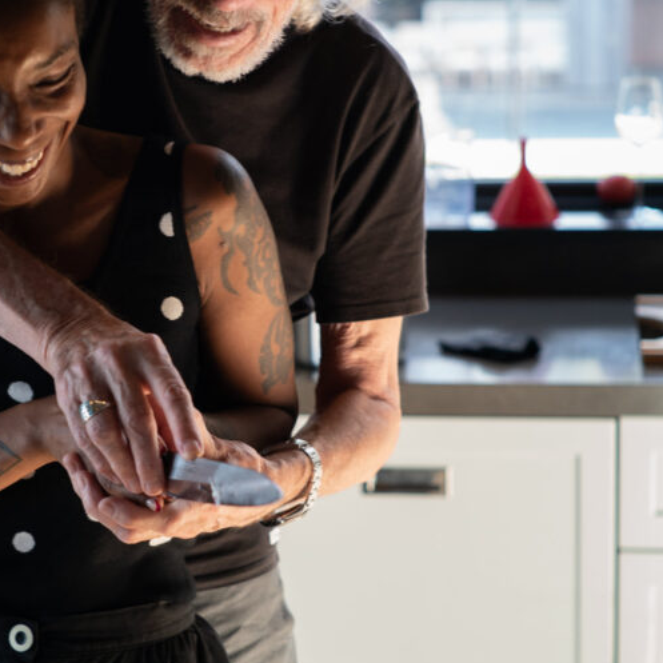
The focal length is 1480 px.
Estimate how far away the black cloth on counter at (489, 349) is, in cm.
248.0
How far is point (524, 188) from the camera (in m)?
2.906
